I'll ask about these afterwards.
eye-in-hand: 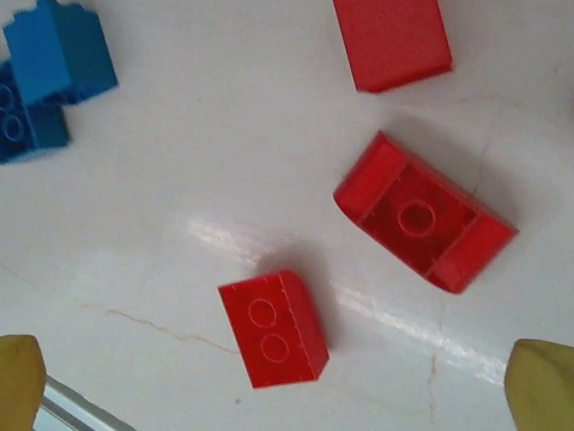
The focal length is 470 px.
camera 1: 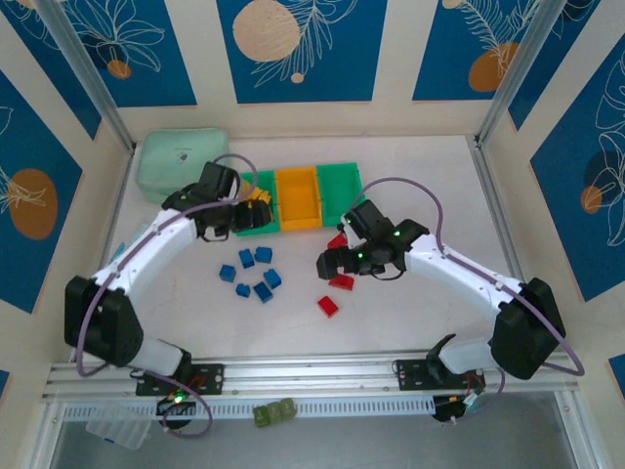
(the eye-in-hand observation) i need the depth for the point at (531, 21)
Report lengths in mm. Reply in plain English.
The camera is separated from the point at (531, 21) by 164 millimetres.

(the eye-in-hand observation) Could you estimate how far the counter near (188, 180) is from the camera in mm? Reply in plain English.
The estimated depth of the counter near (188, 180) from the camera is 227 millimetres.

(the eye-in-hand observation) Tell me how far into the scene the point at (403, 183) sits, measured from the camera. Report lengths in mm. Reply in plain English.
Along the camera's viewing axis, the point at (403, 183) is 171 millimetres out.

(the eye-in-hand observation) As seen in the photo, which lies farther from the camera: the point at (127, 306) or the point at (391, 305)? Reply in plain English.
Between the point at (127, 306) and the point at (391, 305), the one lying at greater depth is the point at (127, 306).

